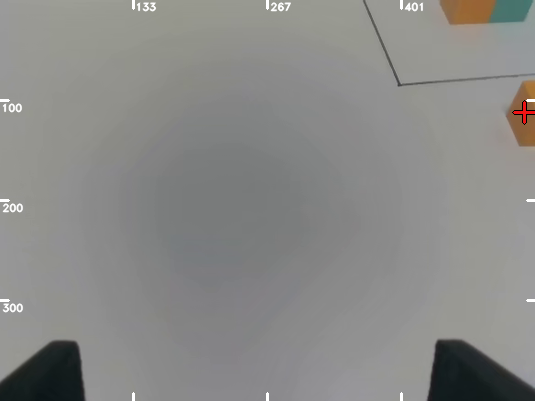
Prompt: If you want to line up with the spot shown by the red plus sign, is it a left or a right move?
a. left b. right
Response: b.

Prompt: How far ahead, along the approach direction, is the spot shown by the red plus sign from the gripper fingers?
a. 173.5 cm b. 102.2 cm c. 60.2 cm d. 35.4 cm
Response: d.

